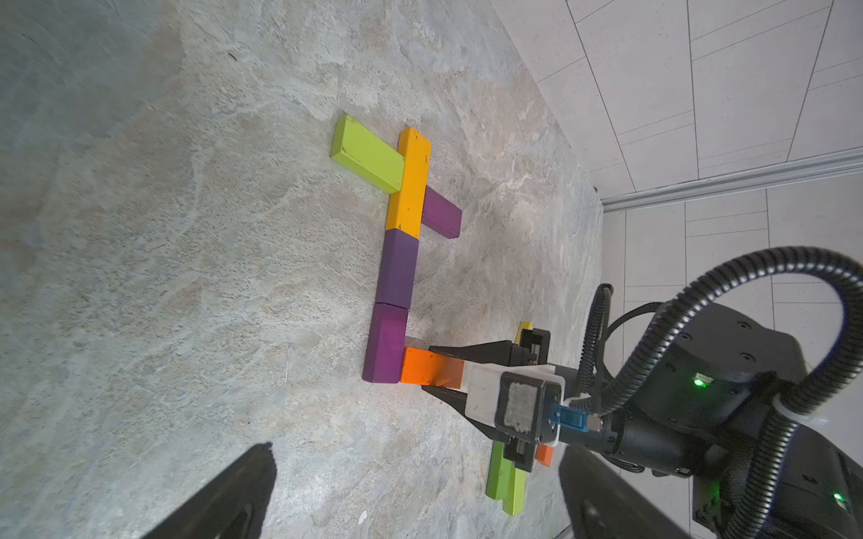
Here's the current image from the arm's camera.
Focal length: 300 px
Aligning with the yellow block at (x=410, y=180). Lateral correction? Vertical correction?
8 mm to the left, 44 mm up.
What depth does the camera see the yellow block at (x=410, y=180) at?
264 mm.
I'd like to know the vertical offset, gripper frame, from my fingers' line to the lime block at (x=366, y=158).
64 mm up.
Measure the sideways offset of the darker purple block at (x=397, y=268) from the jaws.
19 mm to the left.
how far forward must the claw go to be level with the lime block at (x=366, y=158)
185 mm.
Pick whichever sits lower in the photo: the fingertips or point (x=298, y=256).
The fingertips.
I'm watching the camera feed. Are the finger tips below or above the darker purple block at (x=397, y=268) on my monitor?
Below.
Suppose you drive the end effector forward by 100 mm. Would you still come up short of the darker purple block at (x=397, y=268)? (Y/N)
Y.
